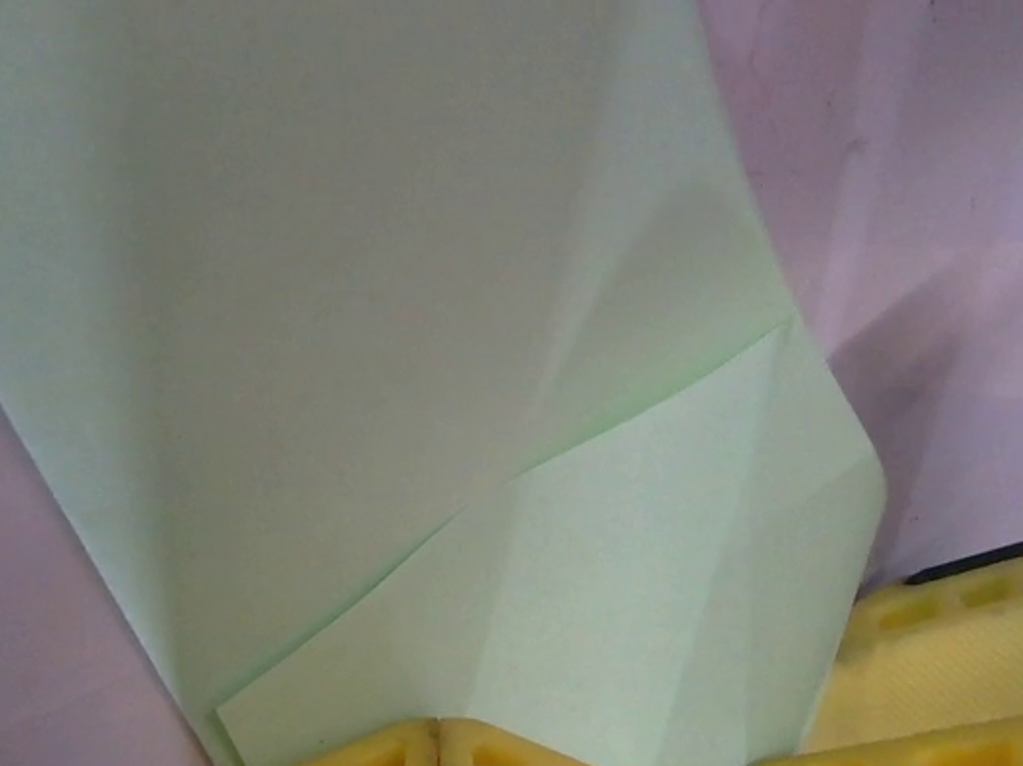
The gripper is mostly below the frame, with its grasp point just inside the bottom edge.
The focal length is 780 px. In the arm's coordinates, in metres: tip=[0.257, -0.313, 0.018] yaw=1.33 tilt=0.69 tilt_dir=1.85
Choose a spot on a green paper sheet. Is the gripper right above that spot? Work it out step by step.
Green paper sheet: at (349, 318)
Spot straight below the gripper: (430, 753)
Offset right in the image ≈ -0.010 m
Offset up in the image ≈ 0.052 m
Image right, in the arm's axes = (cos(yaw), sin(yaw)) = (cos(1.33), sin(1.33)) = (0.238, 0.971)
Image up, in the arm's axes = (-sin(yaw), cos(yaw)) = (-0.971, 0.238)
Move = offset right × image right + offset up × image up = -0.010 × (0.238, 0.971) + 0.052 × (-0.971, 0.238) = (-0.053, 0.003) m
Target = tip + move = (0.257, -0.313) + (-0.053, 0.003) = (0.204, -0.310) m
Length of the move = √((-0.053)² + 0.003²) = 0.053 m
Lined up (within 0.02 m)? 0.053 ≥ 0.02, so no
